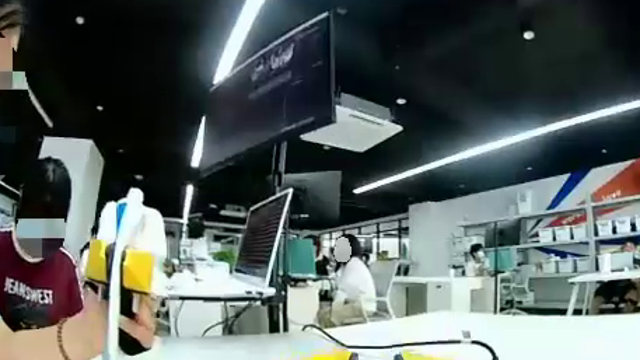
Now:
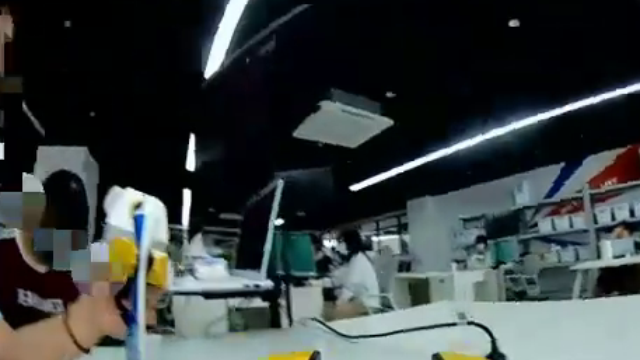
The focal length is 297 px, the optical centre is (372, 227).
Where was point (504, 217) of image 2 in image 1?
[506, 226]
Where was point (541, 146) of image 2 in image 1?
[547, 156]
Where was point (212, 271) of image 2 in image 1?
[213, 274]
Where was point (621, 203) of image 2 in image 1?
[622, 217]
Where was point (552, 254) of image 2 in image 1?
[551, 264]
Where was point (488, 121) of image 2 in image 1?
[496, 130]
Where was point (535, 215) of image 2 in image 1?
[537, 225]
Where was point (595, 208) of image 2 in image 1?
[597, 220]
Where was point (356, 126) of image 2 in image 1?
[365, 131]
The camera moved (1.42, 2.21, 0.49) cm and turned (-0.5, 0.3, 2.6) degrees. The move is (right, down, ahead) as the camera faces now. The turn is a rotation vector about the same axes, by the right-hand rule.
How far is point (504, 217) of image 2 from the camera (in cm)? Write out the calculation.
In image 1: (506, 226)
Lens distortion: too large to triangulate
Depth ≈ 364.8 cm
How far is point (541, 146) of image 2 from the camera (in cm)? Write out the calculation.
In image 1: (547, 156)
Lens distortion: too large to triangulate
Depth ≈ 432.6 cm
